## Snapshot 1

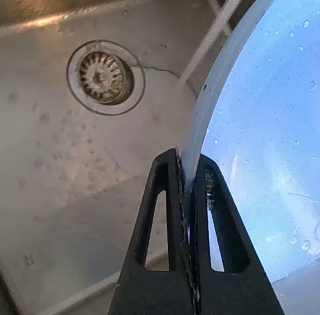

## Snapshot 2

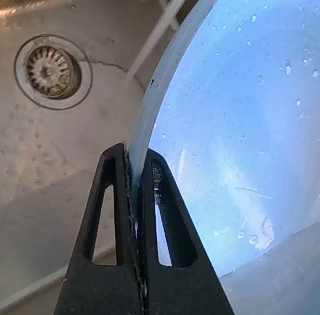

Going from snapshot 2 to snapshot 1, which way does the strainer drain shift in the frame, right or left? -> Right.
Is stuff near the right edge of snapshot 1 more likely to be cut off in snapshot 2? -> No.
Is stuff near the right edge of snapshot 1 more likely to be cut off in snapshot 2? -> No.
